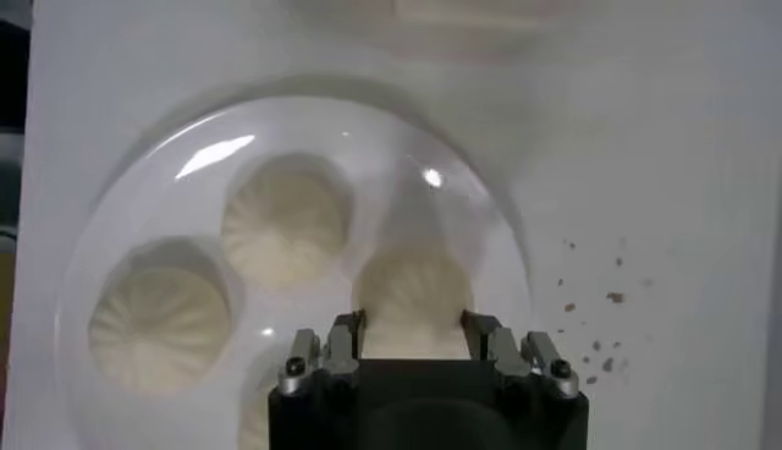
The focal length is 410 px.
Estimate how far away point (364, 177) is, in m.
0.287
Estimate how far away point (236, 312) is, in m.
0.281
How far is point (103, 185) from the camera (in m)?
0.273
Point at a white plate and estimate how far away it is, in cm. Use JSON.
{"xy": [417, 198], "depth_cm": 29.2}
